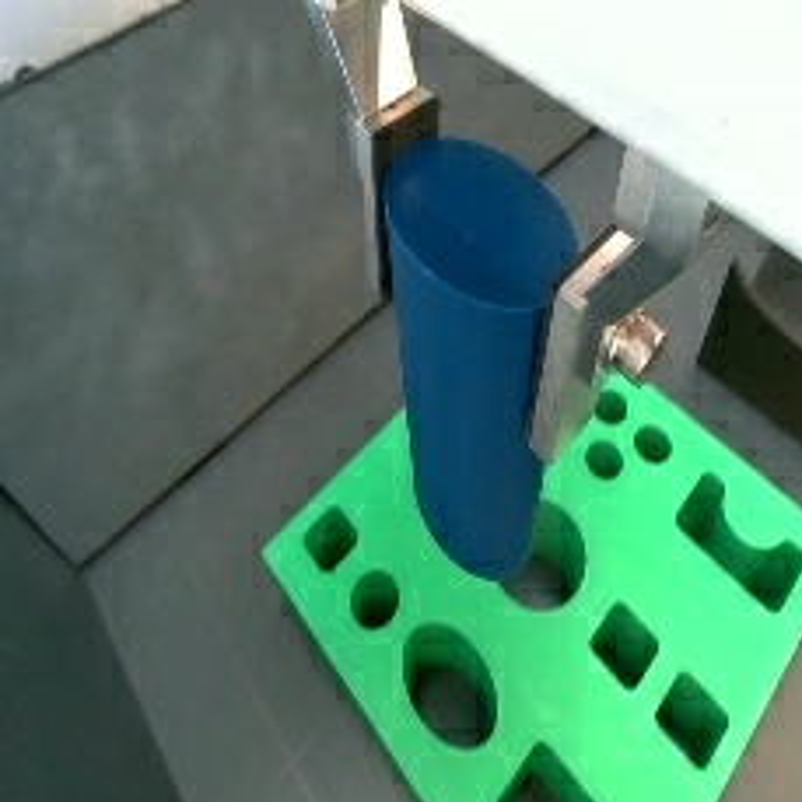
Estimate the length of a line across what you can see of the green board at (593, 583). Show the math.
Physical size ≈ 23.0 cm
Endpoints: (409, 782), (721, 445)
Size in pixels = √((721 - 409)² + (782 - 445)²) = 459 px
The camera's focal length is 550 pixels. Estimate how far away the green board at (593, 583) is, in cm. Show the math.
Distance from the camera = focal length × physical size / size in pixels = 550 × 23.0 / 459 = 27.6 cm
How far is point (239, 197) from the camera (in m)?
0.406
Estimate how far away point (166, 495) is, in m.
0.396
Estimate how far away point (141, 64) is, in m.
0.373
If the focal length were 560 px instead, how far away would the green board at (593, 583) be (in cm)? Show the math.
Distance from the camera = focal length × physical size / size in pixels = 560 × 23.0 / 459 = 28.1 cm
